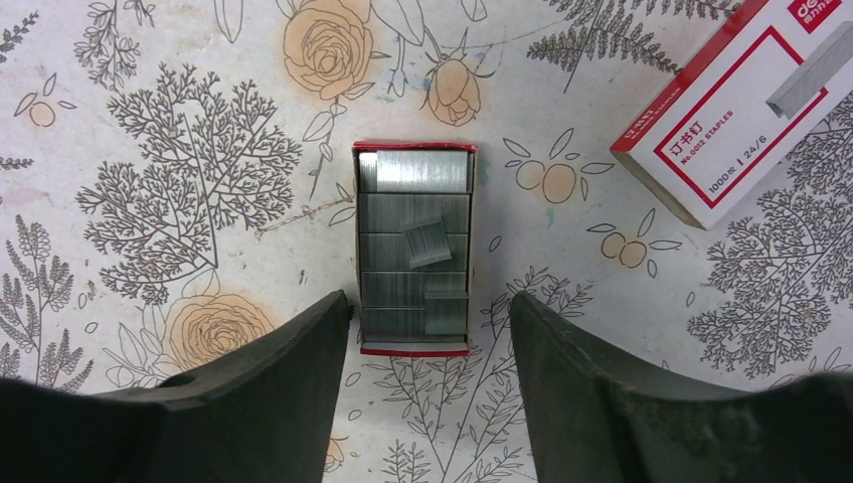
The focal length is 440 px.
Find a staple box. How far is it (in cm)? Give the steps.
Position in the image: (765, 79)
Edges: (702, 48), (797, 140)
Size in the image = √((797 - 702)² + (140 - 48)²) = 132 px
Actual size ≈ 3.8 cm
Depth = focal length × actual size / size in the image = 440 × 3.8 / 132 = 12.7 cm
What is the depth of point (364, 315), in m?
0.143
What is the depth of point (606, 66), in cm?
13.2
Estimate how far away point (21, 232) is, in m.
0.143
